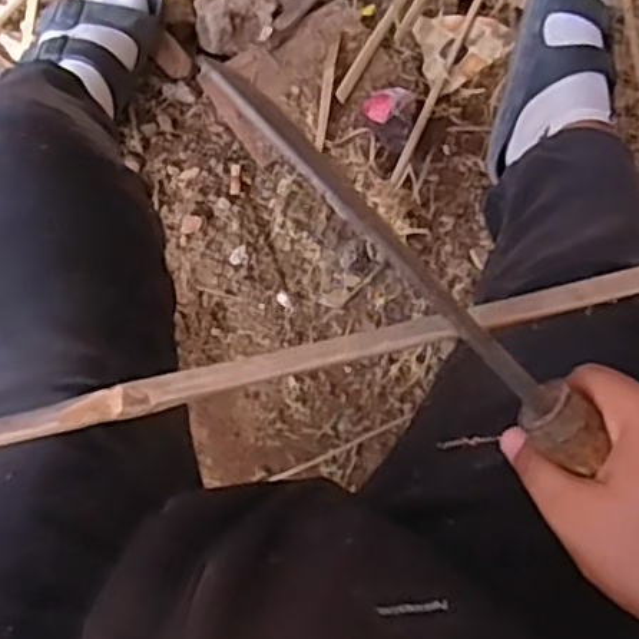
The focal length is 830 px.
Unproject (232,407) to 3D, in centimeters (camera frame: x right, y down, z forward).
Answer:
(-8.4, 8.4, 81.2)

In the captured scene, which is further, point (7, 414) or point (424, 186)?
point (424, 186)

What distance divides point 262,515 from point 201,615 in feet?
0.249

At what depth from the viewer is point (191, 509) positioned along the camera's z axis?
40.1 centimetres

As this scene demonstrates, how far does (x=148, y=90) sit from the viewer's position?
877mm

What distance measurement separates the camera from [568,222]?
0.662 meters

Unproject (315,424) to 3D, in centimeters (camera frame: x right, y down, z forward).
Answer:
(-0.4, 10.0, 81.3)

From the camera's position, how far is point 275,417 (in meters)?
0.812

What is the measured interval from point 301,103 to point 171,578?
630 millimetres

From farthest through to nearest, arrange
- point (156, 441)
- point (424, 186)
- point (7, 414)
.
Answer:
1. point (424, 186)
2. point (156, 441)
3. point (7, 414)

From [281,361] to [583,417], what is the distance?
13.8 centimetres

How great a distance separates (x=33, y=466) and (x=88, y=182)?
140 mm

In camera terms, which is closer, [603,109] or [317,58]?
[603,109]

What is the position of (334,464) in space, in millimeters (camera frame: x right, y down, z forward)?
(13, 136, 801)

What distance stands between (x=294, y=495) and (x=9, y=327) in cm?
16.3

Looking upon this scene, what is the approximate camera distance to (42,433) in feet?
1.272

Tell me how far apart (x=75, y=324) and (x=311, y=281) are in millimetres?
468

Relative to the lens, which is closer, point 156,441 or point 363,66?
point 156,441

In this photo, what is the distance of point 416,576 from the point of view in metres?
0.391

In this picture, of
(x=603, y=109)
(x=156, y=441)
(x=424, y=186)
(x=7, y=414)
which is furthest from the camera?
(x=424, y=186)

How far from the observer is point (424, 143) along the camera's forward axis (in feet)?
2.978

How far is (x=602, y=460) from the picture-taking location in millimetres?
381

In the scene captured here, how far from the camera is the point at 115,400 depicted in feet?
1.276
